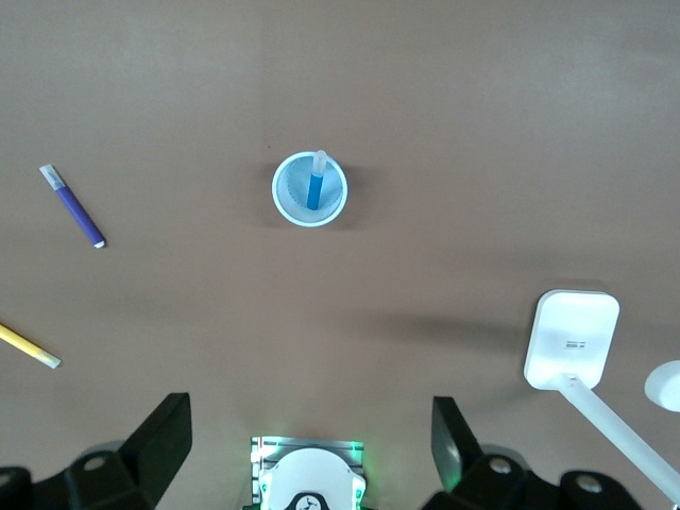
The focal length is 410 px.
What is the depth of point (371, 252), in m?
0.616
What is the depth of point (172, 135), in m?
0.571
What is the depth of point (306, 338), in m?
0.659
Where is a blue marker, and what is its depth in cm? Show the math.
Position in the image: (48, 170)
Opposite edges: (45, 166), (102, 246)
Size in the image = sqrt((102 - 45)^2 + (246 - 166)^2) = 98 px
True size ≈ 13.6 cm
Depth = focal length * true size / size in the image = 410 * 13.6 / 98 = 56.9 cm
